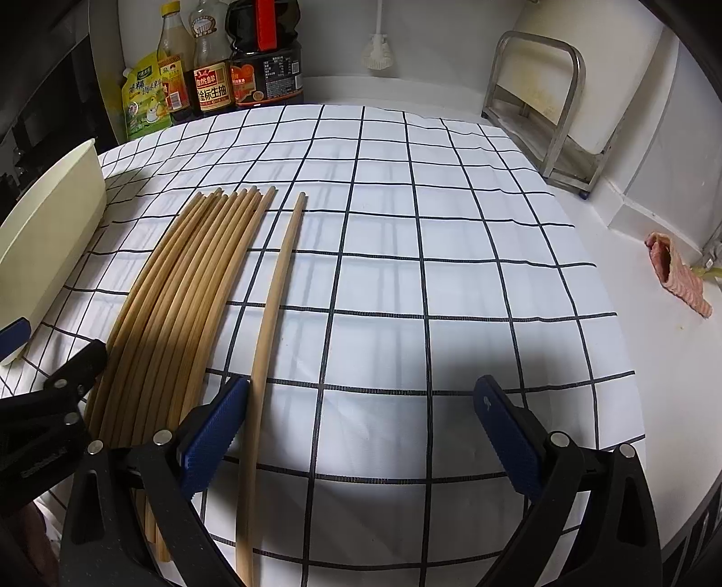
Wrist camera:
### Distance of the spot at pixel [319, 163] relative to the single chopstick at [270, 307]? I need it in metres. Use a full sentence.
The segment joining the single chopstick at [270, 307] and the spot at pixel [319, 163] has a length of 0.148 meters.

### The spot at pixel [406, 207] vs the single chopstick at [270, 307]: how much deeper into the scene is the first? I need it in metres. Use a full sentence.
The depth of the spot at pixel [406, 207] exceeds that of the single chopstick at [270, 307] by 0.049 meters.

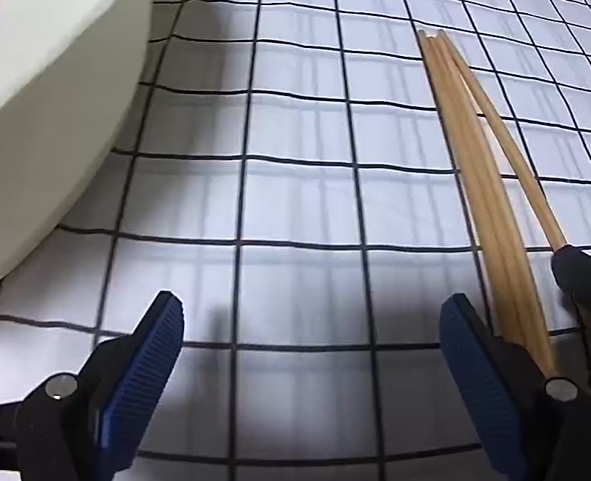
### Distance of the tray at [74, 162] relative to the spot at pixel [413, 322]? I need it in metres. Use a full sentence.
The segment joining the spot at pixel [413, 322] and the tray at [74, 162] has a length of 0.128 meters.

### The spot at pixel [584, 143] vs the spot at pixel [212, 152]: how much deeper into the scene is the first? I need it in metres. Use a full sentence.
The depth of the spot at pixel [584, 143] exceeds that of the spot at pixel [212, 152] by 0.030 meters.

